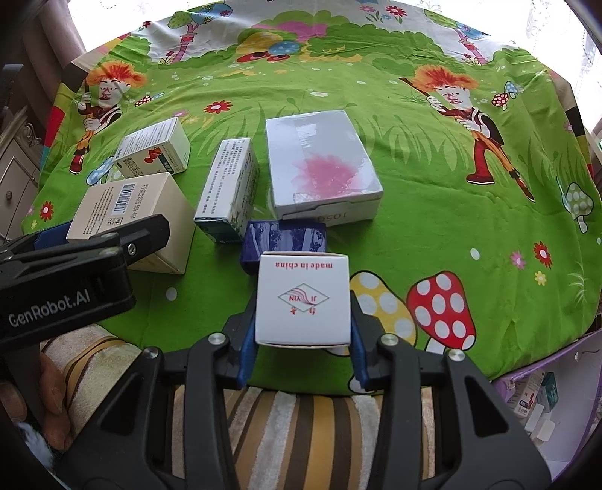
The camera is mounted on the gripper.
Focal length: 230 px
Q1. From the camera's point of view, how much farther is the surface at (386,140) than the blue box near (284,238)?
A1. by 0.067 m

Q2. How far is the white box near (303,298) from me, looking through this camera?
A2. 0.095 m.

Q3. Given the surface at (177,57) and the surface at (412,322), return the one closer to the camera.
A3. The surface at (412,322).

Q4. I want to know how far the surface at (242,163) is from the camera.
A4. Depth: 0.147 m.

